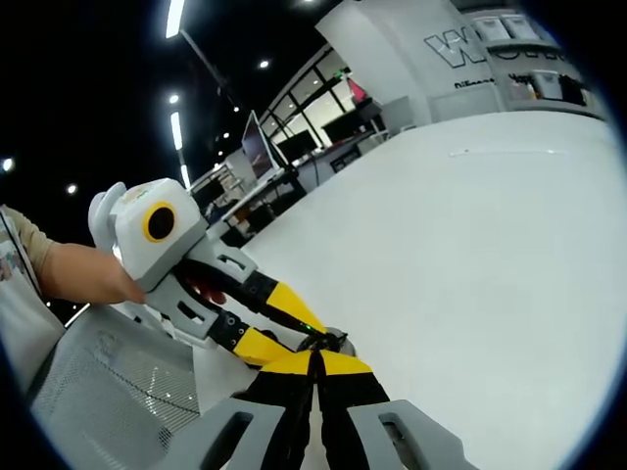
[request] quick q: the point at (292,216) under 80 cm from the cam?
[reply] Yes
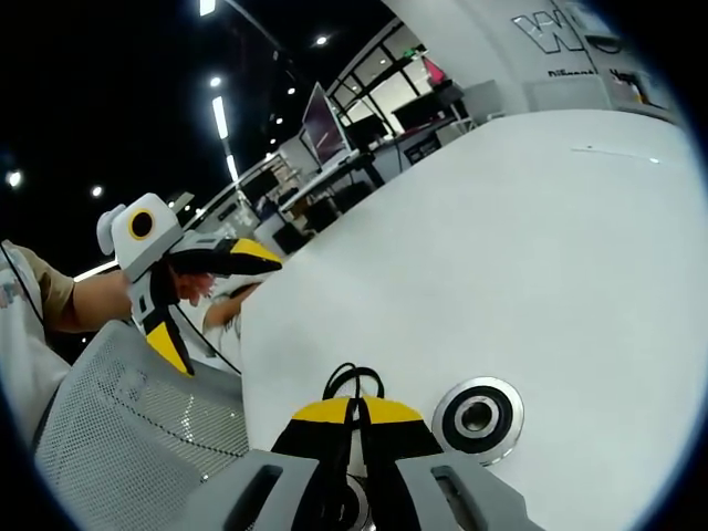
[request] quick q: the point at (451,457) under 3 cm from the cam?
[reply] No
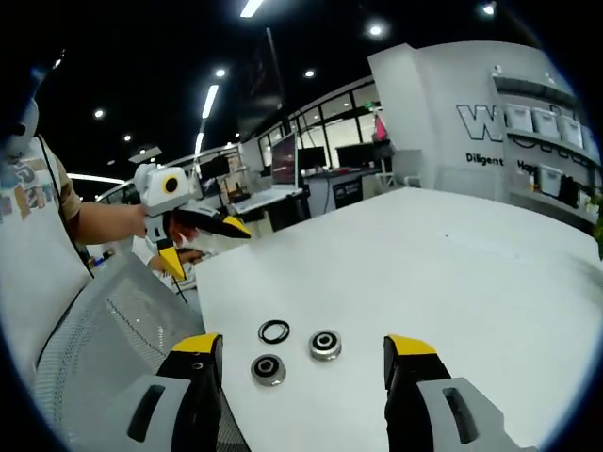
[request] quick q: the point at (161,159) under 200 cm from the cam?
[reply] No
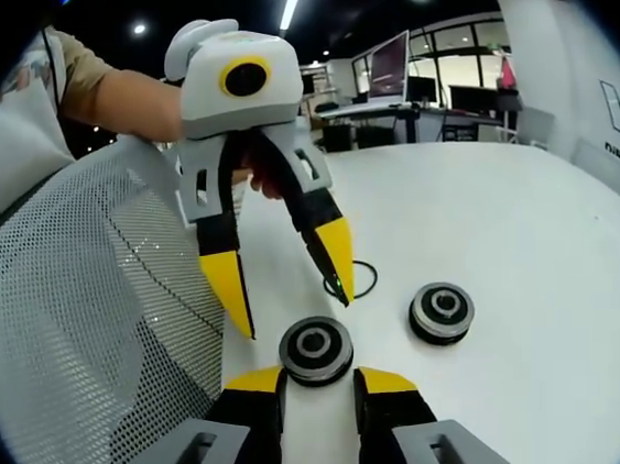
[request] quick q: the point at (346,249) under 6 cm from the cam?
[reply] No
